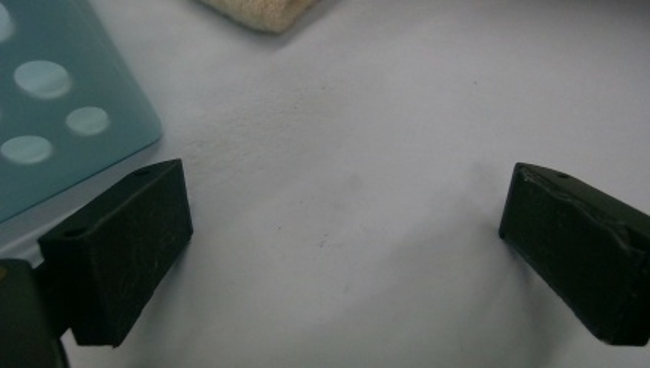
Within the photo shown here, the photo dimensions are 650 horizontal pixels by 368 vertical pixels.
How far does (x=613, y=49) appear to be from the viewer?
13.7 cm

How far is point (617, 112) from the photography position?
122mm

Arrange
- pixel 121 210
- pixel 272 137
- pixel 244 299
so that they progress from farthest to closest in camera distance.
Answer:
1. pixel 272 137
2. pixel 244 299
3. pixel 121 210

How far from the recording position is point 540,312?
0.296 feet

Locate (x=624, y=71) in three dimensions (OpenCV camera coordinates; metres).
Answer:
(0.119, -0.045, 0.131)

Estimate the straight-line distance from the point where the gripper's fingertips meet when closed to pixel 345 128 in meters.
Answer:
0.022

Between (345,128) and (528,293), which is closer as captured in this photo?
(528,293)

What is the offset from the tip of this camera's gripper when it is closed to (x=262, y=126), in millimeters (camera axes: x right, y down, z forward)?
(-31, -22, 3)

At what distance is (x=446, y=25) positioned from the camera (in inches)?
5.50

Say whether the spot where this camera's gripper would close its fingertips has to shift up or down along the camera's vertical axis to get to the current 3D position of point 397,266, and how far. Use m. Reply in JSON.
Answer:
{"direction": "down", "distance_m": 0.021}

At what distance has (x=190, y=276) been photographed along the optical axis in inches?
3.62

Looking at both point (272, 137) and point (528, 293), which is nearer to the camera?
point (528, 293)

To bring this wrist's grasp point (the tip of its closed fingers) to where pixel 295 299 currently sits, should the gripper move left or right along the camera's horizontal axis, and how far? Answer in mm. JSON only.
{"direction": "left", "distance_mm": 18}

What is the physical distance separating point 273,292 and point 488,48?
12.5 cm

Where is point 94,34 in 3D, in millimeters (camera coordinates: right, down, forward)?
(-51, -33, 72)

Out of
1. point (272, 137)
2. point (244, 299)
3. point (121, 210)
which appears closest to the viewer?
point (121, 210)

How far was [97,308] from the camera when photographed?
58mm

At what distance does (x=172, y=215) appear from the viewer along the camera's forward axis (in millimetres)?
79

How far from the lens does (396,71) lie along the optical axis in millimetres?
127

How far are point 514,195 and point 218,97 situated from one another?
0.099 m

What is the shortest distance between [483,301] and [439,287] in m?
0.012

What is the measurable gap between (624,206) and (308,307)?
0.073 m

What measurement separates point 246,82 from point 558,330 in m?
0.124

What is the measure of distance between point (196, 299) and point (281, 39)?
0.101 metres

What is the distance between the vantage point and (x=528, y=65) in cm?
13.1

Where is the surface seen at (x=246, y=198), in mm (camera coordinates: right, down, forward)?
(-24, 4, 102)

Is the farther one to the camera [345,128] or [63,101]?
[345,128]
